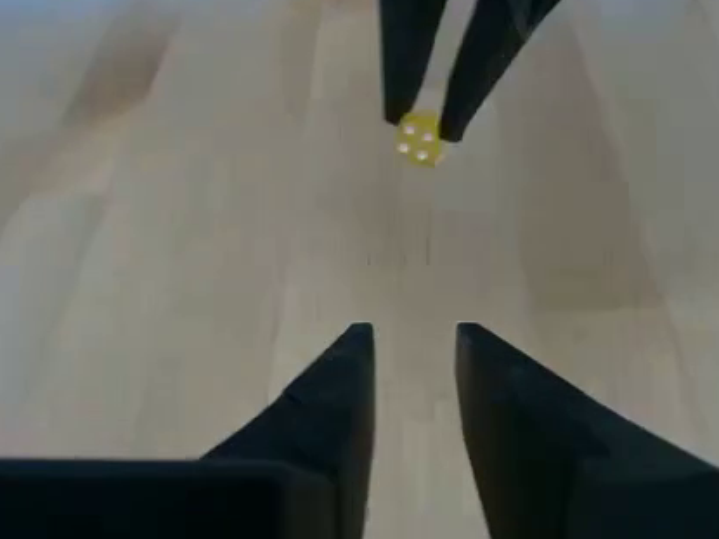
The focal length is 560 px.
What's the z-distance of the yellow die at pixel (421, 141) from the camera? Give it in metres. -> About 0.185 m
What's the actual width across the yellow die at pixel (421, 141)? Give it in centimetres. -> About 1.5 cm
